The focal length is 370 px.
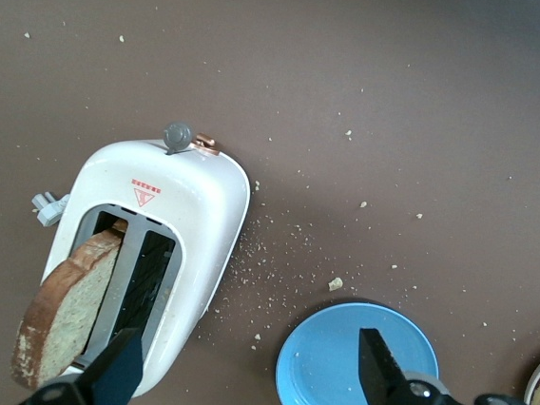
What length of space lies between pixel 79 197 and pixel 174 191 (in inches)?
3.08

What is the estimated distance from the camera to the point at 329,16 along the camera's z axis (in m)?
0.408

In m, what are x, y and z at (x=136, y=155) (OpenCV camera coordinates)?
(-0.104, -0.037, 0.288)

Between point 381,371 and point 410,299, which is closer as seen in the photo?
point 381,371

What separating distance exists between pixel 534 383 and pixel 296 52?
494 mm

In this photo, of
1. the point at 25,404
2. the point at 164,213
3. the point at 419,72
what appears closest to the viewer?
the point at 25,404

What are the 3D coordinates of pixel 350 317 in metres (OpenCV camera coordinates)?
(0.099, 0.141, 0.453)

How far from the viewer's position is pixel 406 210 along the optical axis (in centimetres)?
43.8

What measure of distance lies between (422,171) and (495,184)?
0.087m

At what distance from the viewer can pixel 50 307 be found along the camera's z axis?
0.779 ft

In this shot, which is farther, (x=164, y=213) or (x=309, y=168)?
(x=309, y=168)

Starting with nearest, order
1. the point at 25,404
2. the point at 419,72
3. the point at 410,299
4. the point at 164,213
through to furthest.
the point at 25,404, the point at 164,213, the point at 419,72, the point at 410,299

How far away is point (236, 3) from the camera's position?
1.351 feet

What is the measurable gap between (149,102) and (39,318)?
0.279 metres

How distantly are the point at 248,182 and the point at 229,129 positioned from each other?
66 mm

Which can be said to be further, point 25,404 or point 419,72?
point 419,72

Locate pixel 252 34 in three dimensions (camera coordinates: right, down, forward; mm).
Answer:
(-20, -192, 416)

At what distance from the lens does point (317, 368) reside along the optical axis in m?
0.474

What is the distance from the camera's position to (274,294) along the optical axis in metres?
0.467

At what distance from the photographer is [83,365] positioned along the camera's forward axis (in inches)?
12.68

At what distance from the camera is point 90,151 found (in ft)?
1.482

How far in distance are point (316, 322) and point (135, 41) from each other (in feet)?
1.314

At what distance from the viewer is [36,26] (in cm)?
43.1
